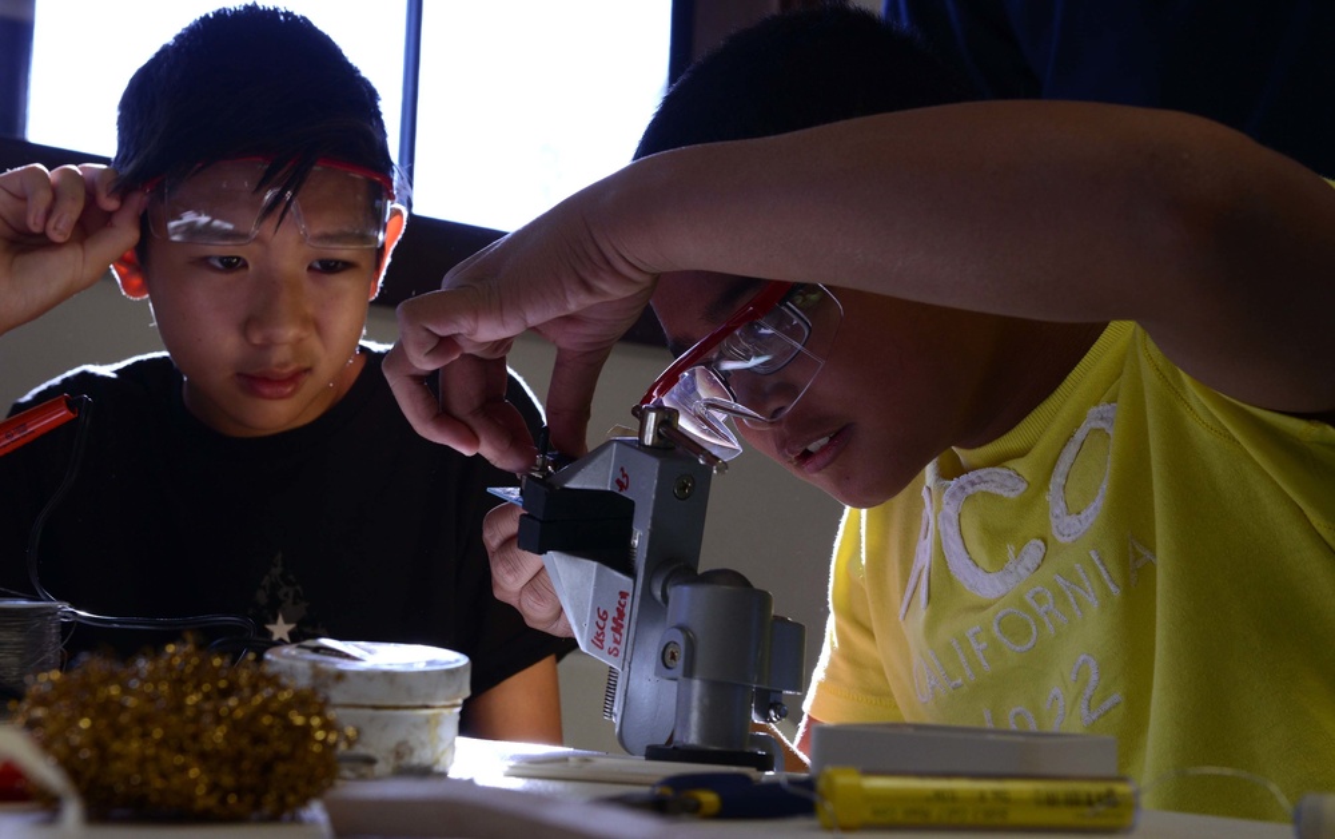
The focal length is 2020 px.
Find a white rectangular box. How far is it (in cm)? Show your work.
Position in the image: (961, 750)
Endpoints: (812, 744), (1116, 758)
Size in pixels = sqrt((1116 - 812)^2 + (758 - 744)^2) = 304 px
True size: about 10.3 cm
Depth = focal length * true size / size in pixels = 2020 * 10.3 / 304 = 68.4 cm
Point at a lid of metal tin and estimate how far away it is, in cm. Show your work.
Position in the image: (374, 671)
Endpoints: (264, 660), (467, 682)
Size in pixels = sqrt((467 - 264)^2 + (682 - 660)^2) = 204 px
True size: about 7.4 cm
Depth = focal length * true size / size in pixels = 2020 * 7.4 / 204 = 73.3 cm
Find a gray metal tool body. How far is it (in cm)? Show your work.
Position in the image: (662, 600)
Endpoints: (588, 456), (761, 768)
Size in pixels = sqrt((761 - 588)^2 + (768 - 456)^2) = 357 px
True size: about 15.2 cm
Depth = focal length * true size / size in pixels = 2020 * 15.2 / 357 = 86.0 cm
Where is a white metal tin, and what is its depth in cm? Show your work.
Position in the image: (385, 700)
Endpoints: (275, 647), (457, 735)
Size in pixels = sqrt((457 - 275)^2 + (735 - 647)^2) = 202 px
True size: about 7.3 cm
Depth = focal length * true size / size in pixels = 2020 * 7.3 / 202 = 73.0 cm
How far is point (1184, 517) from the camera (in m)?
0.968
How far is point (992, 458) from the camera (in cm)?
114.9
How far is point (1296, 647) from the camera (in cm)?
93.7
